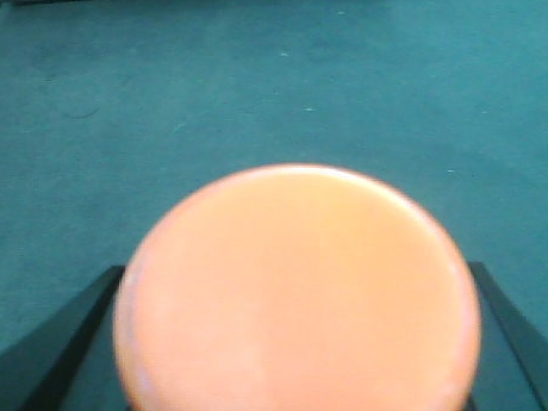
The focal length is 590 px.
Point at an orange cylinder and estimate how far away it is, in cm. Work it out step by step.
Location: (296, 310)
Edge pixels: (117, 306), (478, 306)
Apparent span = 478 - 117 = 361 px
True span: about 5.3 cm
Depth = focal length * true span / apparent span = 590 * 5.3 / 361 = 8.7 cm
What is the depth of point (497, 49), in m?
0.744
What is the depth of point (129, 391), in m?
0.079
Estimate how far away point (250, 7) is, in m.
0.834
